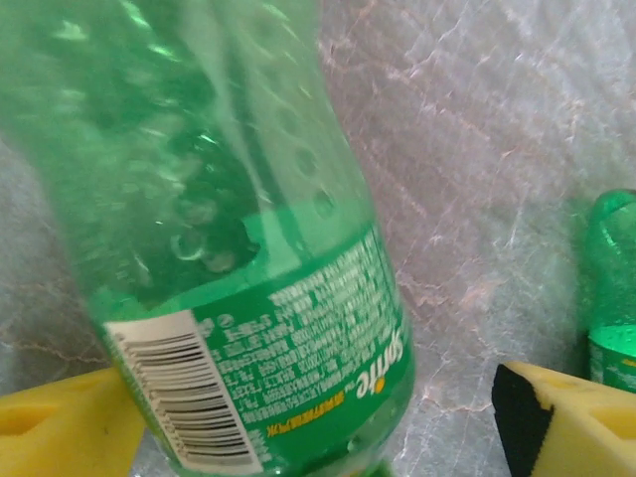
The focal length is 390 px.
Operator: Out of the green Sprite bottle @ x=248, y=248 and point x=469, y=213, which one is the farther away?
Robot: point x=469, y=213
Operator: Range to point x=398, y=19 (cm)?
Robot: 14.2cm
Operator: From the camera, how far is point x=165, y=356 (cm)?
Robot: 6.7cm
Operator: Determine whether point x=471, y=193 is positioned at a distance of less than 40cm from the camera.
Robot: yep
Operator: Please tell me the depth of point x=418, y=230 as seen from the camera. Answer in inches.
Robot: 5.7in
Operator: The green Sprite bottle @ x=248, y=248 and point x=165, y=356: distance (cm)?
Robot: 2.4cm
